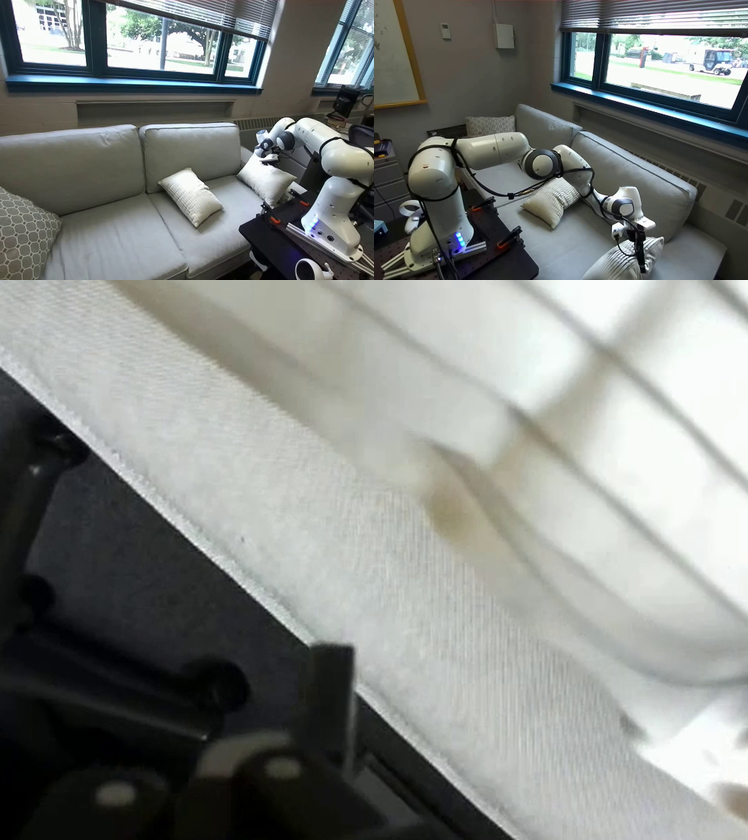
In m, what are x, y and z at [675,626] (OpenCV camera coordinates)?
(0.048, 0.011, 0.162)

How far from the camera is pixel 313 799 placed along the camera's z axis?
0.370 feet

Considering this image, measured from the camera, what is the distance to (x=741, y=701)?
17.1 centimetres

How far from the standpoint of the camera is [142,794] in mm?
114

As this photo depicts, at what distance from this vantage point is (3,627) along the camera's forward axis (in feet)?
3.98

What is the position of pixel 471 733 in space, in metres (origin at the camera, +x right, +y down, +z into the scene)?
(0.026, 0.047, 0.269)

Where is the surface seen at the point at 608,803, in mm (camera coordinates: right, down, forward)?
(61, 64, 261)

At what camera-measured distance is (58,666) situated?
1.21 meters

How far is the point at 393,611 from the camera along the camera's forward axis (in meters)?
0.27

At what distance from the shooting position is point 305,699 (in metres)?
0.14

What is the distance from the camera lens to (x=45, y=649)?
1217mm

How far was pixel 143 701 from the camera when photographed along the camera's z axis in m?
1.20
